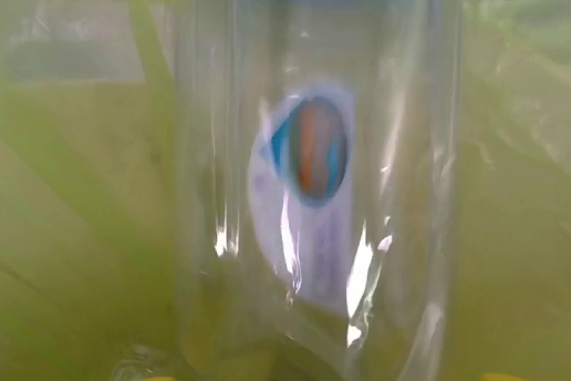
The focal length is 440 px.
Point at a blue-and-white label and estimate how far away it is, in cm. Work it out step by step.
Location: (300, 202)
Opposite edges: (300, 296), (302, 89)
Size in the image = √((302 - 300)² + (296 - 89)²) = 207 px
Physical size ≈ 5.6 cm
Depth = focal length × physical size / size in the image = 440 × 5.6 / 207 = 11.9 cm
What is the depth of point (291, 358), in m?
0.12
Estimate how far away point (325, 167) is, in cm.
11.7
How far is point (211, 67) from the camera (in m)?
0.12
